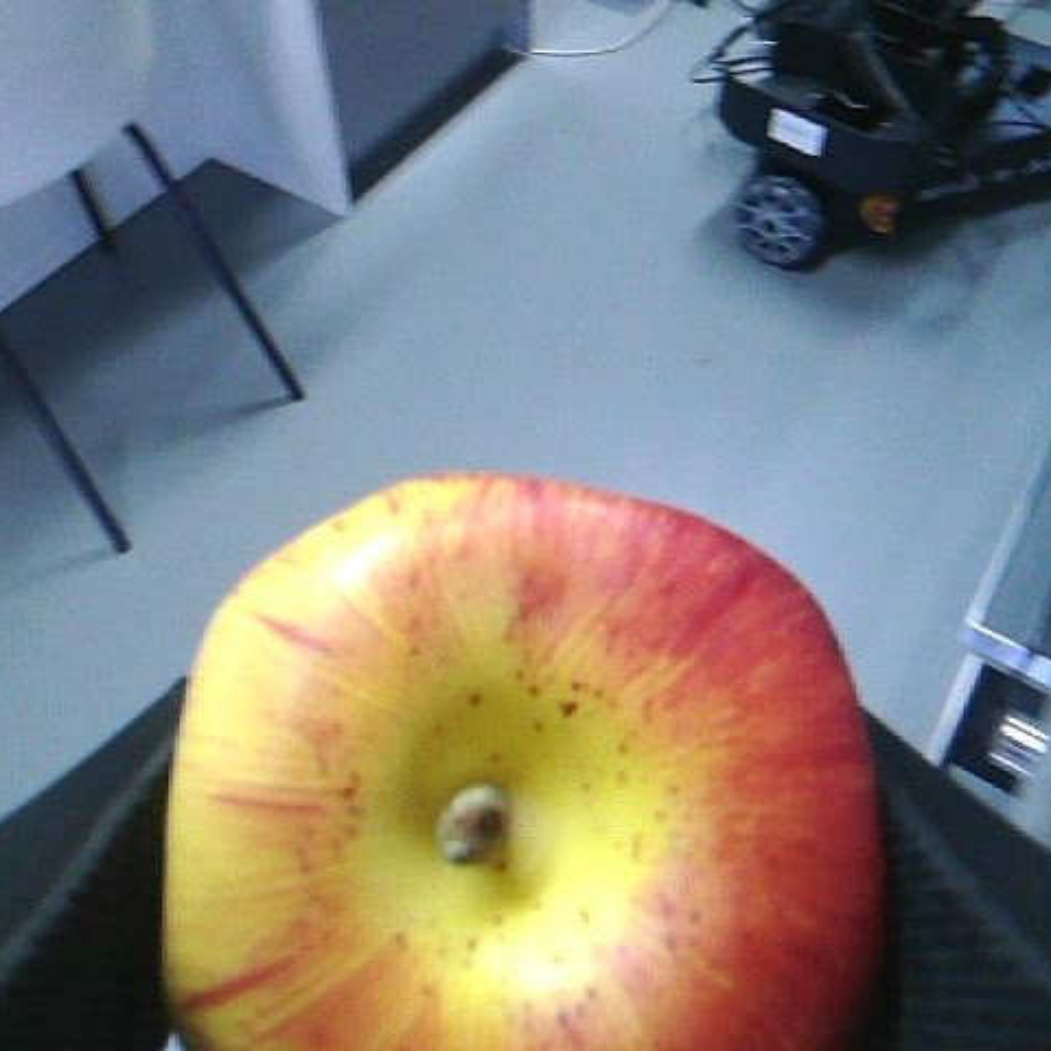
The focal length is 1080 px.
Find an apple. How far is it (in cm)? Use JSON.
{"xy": [520, 765], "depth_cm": 9.7}
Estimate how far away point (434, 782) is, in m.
0.095
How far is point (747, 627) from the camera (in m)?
0.097
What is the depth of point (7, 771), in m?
1.290
